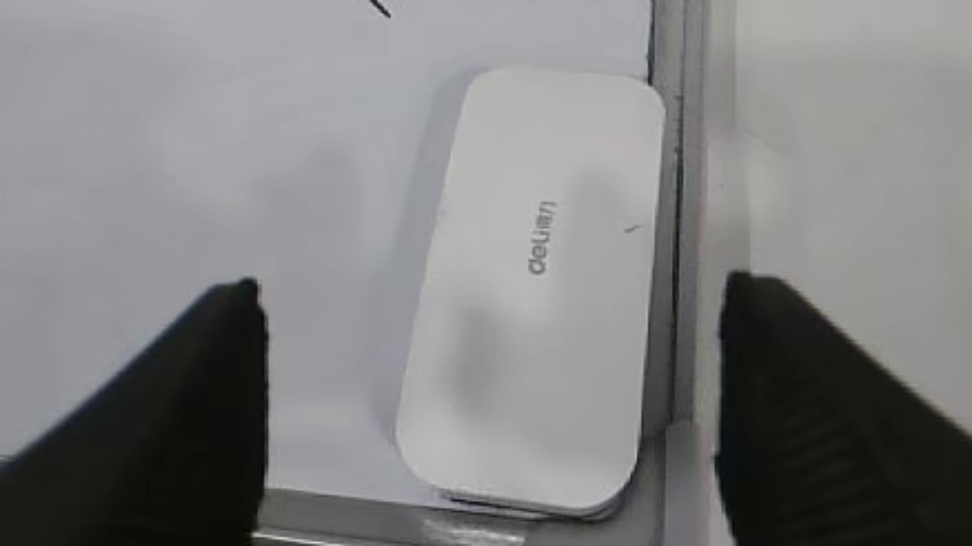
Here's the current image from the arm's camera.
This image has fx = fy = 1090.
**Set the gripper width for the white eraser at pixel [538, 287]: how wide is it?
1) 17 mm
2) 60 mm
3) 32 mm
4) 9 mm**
2

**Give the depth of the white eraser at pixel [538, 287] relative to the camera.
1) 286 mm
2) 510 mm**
1

